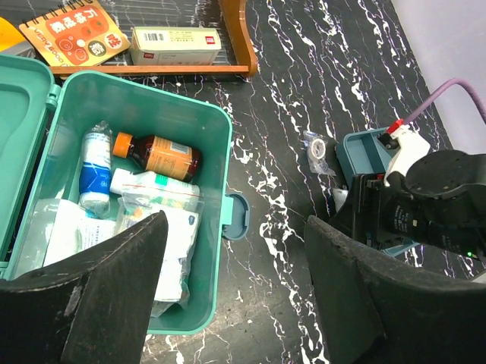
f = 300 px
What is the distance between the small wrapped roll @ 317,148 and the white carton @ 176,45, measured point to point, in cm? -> 27.4 cm
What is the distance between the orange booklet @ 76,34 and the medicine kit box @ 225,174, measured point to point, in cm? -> 28.3 cm
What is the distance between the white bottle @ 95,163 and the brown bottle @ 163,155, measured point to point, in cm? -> 7.4 cm
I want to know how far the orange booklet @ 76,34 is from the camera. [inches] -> 14.9 in
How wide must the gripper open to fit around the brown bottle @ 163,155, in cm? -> 4.1 cm
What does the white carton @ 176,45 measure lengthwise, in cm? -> 12.0 cm
